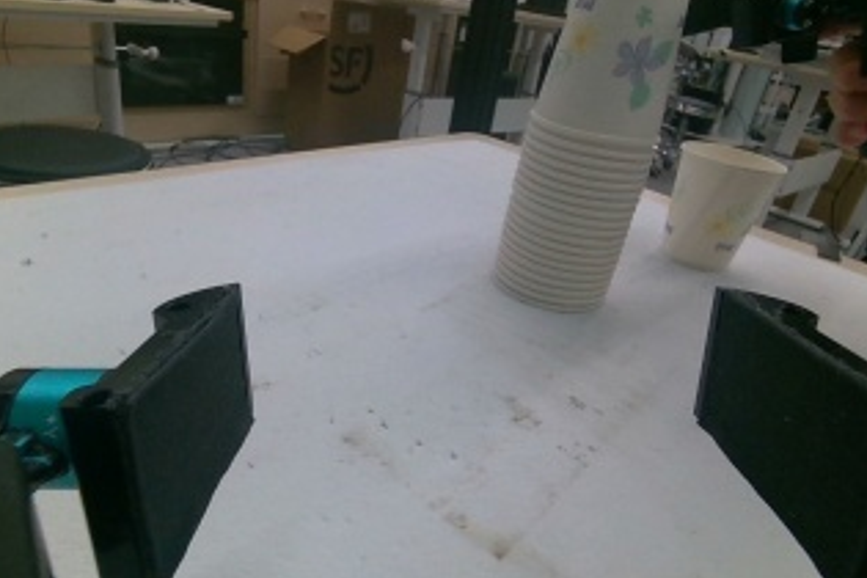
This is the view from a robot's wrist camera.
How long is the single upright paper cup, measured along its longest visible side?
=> 95 mm
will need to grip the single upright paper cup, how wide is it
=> 66 mm
